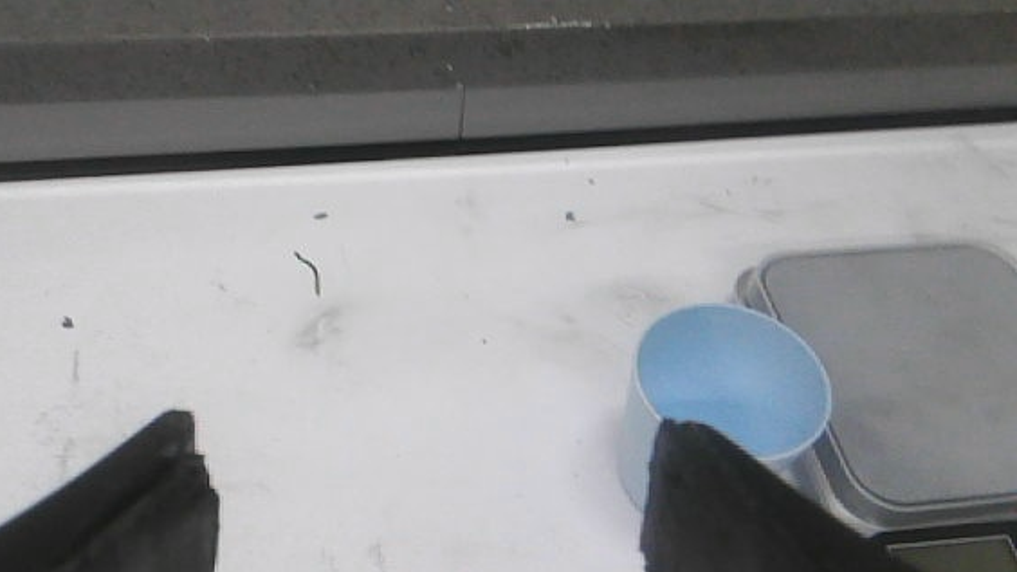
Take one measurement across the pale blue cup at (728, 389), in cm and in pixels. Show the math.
Real span ≈ 8.0 cm
Endpoints: (625, 418), (821, 364)
Apparent span = sqrt((821 - 625)^2 + (418 - 364)^2) = 203 px
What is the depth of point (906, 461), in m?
0.378
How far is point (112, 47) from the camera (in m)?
0.463
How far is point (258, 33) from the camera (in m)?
0.469
